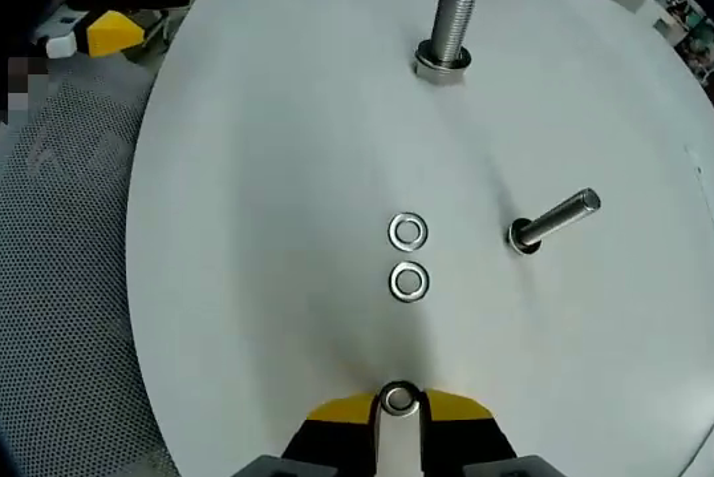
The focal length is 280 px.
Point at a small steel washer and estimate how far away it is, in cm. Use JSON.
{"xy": [404, 218], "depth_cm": 14.0}
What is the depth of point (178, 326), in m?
0.12
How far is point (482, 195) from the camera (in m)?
0.14
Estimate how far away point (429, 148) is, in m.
0.15
